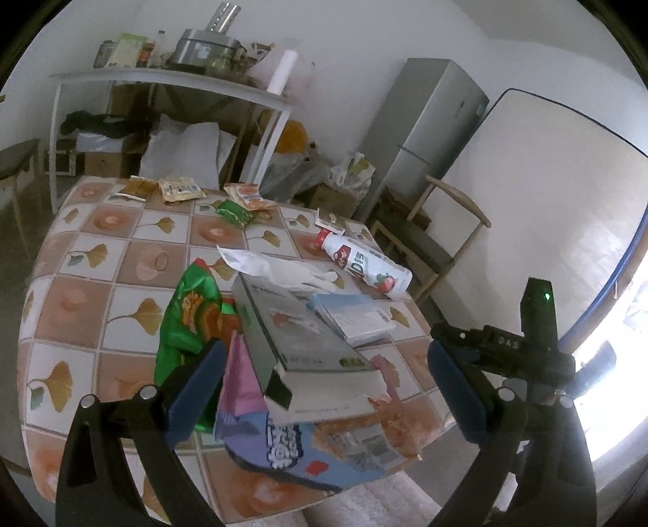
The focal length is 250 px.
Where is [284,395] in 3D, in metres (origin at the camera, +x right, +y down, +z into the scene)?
(-0.023, 0.070, 0.130)

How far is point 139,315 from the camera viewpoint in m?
0.219

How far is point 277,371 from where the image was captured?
0.449 feet

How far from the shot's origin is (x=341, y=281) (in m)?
0.451

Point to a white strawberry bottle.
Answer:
(365, 268)

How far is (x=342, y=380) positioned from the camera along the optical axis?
155mm

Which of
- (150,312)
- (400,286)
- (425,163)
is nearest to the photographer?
(150,312)

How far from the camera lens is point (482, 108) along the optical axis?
144.4cm

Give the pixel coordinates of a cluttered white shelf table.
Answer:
(174, 81)

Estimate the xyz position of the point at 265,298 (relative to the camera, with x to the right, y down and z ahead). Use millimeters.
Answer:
(-59, 26, 247)

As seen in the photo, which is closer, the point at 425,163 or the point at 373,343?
the point at 373,343

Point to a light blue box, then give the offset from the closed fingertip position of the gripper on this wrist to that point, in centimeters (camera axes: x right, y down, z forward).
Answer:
(352, 316), offset (3.7, 2.1, 18.0)

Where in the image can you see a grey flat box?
(300, 345)

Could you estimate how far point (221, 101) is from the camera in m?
1.342

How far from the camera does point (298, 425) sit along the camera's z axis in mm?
143

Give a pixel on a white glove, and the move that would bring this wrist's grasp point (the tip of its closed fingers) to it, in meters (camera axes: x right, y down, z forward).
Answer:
[280, 268], offset (-0.066, -0.042, 0.239)

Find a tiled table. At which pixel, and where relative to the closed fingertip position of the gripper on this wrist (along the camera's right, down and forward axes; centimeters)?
[126, 264], offset (-26.4, -4.6, 12.5)

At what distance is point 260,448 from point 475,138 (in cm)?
216.5

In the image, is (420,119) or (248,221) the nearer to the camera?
(248,221)

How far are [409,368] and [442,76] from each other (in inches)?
77.00

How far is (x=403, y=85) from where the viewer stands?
1615 mm

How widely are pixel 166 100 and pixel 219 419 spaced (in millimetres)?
2054

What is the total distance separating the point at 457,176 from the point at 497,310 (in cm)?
103.7
